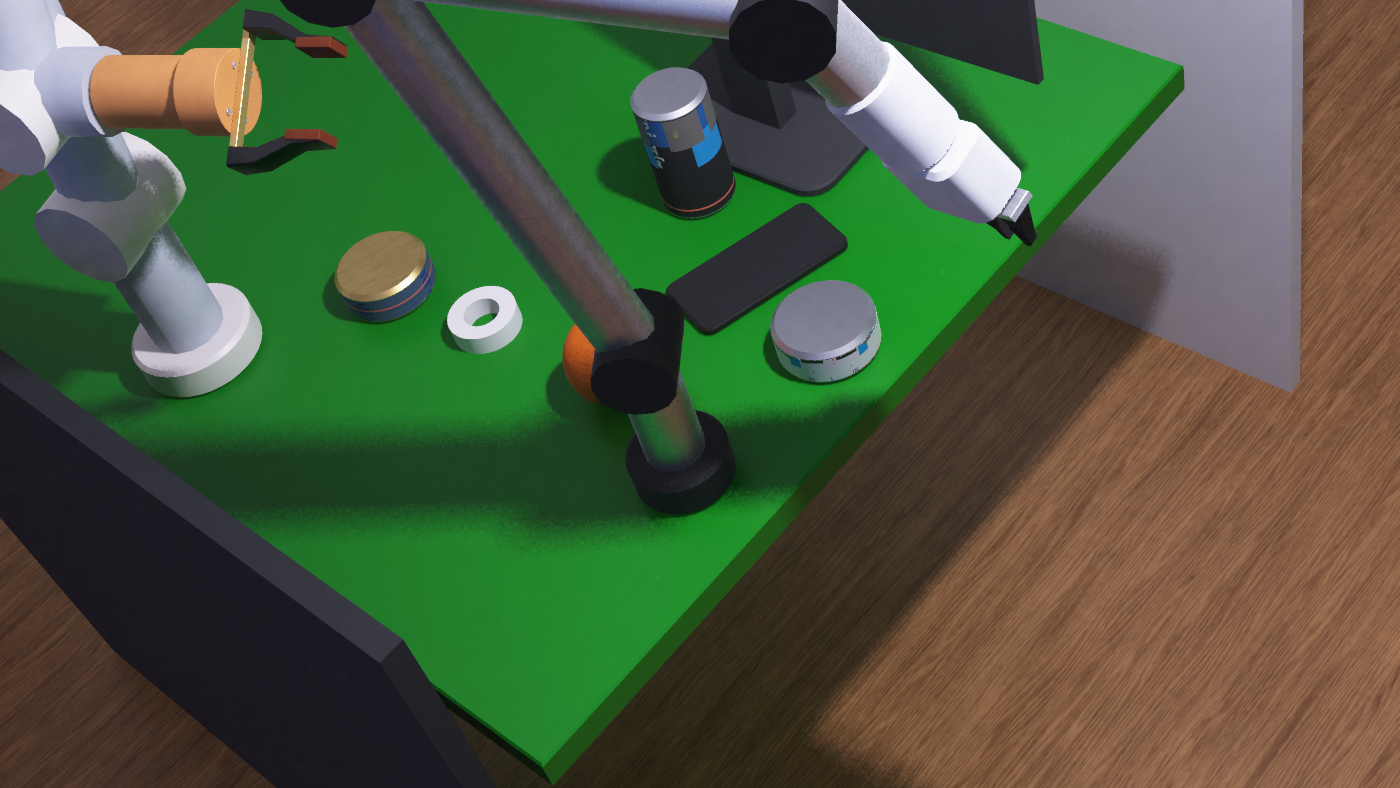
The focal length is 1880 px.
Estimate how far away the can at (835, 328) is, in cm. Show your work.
Physical span ≈ 8.3 cm
Edges: (774, 344), (877, 318)
Span in the image = sqrt((877 - 774)^2 + (344 - 318)^2) = 106 px
Depth = focal length * physical span / span in the image = 1880 * 8.3 / 106 = 147.2 cm
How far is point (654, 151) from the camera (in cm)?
158.9
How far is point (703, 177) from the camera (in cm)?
160.5
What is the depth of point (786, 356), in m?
1.478
